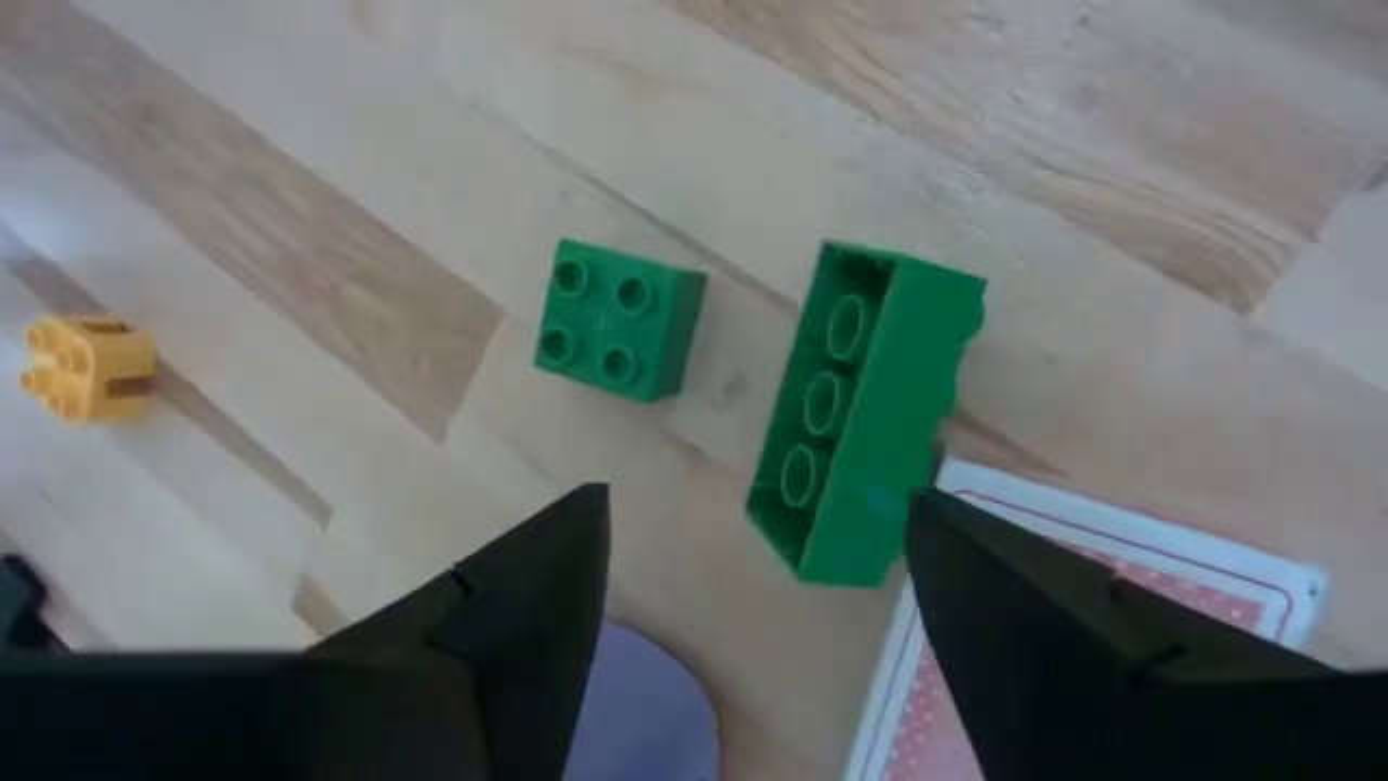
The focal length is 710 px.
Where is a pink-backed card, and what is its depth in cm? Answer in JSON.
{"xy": [935, 719], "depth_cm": 14.8}
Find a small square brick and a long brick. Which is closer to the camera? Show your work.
Small square brick: at (623, 319), depth ~ 16.1 cm
Long brick: at (855, 413), depth ~ 12.9 cm
Depths: 12.9 < 16.1
Closer: long brick
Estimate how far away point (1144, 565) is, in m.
0.130
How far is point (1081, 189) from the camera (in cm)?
14.2
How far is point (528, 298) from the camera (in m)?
0.191
